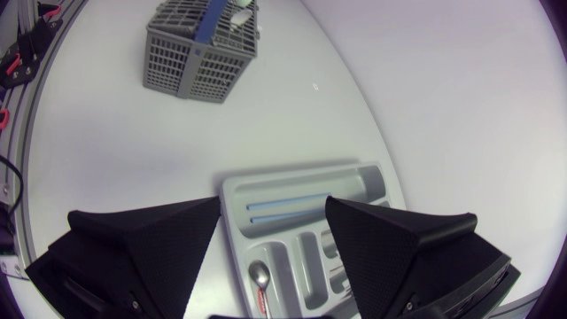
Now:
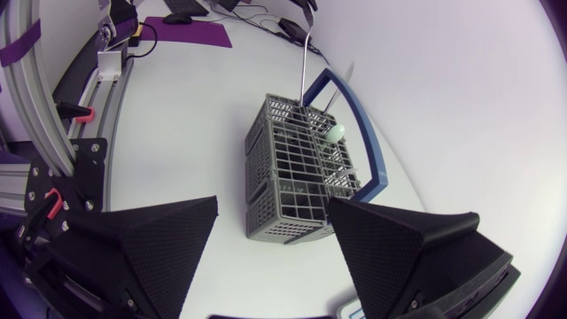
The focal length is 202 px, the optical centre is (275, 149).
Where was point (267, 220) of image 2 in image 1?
[147, 45]
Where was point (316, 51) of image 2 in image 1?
out of view
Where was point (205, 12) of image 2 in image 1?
out of view
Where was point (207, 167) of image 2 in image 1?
[132, 36]
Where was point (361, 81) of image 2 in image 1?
[325, 7]
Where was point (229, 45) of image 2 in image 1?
out of view
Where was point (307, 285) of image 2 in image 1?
[194, 146]
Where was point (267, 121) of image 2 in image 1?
out of view
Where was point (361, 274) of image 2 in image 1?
on the gripper
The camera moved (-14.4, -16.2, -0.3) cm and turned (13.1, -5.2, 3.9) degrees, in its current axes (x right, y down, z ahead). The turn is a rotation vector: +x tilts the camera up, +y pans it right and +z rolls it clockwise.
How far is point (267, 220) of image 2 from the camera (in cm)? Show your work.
Match in image 1: (147, 45)
Lens distortion: too large to triangulate
Depth: about 23.9 cm
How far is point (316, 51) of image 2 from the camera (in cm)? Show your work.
Match in image 1: out of view, so can't triangulate
Depth: about 101.3 cm
